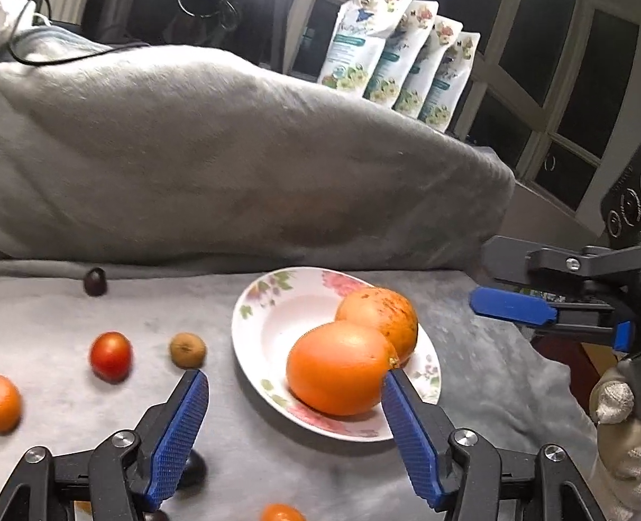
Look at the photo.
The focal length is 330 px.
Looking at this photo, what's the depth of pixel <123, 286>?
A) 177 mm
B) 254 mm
B)
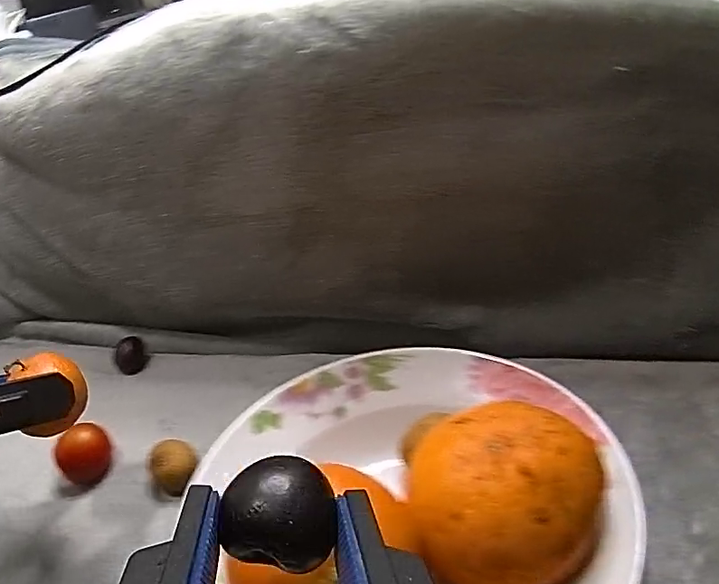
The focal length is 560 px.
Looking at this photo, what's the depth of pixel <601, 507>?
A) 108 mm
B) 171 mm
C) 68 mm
B)
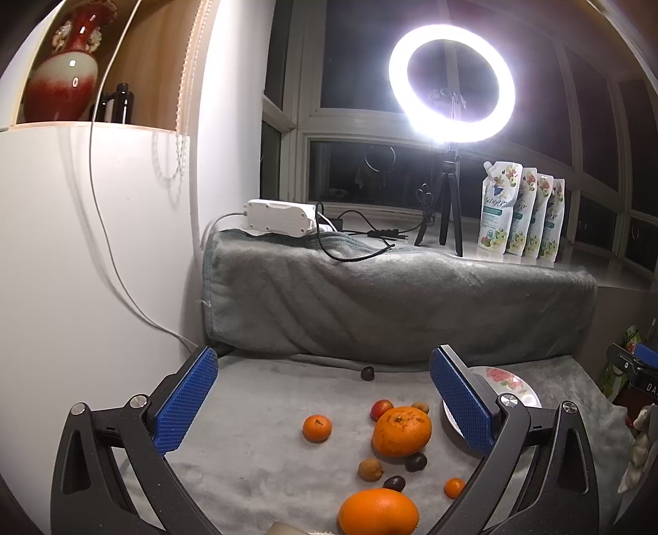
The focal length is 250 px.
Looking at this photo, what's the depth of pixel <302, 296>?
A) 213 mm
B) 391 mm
B)
